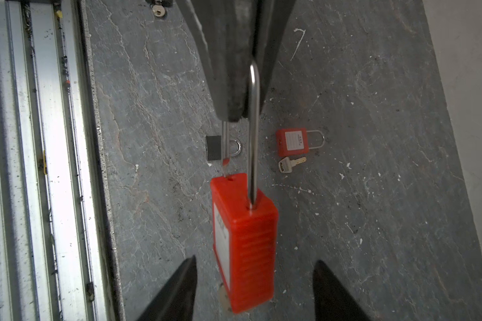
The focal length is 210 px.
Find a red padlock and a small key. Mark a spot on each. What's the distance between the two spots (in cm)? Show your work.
Red padlock: at (292, 137), depth ≈ 33.1 cm
Small key: at (286, 164), depth ≈ 34.2 cm
Offset across the image ≈ 4.0 cm
Depth offset = 34.2 - 33.1 = 1.1 cm
Distance = √(offset across the image² + depth offset²) = √(4.0² + 1.1²) = 4.1 cm
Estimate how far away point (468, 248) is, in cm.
47.5
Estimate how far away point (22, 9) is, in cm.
25.0
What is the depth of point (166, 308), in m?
0.064
